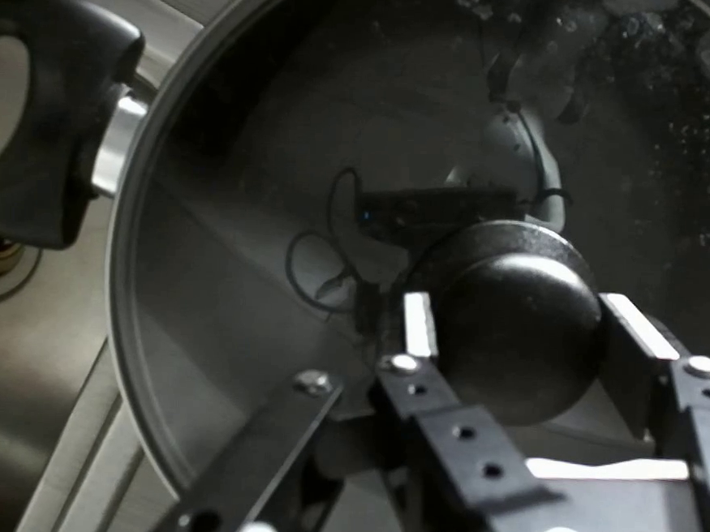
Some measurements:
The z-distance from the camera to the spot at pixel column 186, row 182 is 216 millimeters.
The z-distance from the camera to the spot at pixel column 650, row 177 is 208 millimeters.
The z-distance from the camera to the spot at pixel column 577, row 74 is 202 millimeters.
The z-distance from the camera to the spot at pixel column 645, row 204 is 210 millimeters.
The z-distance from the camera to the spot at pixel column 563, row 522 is 75 millimeters.
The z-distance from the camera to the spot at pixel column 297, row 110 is 210 millimeters.
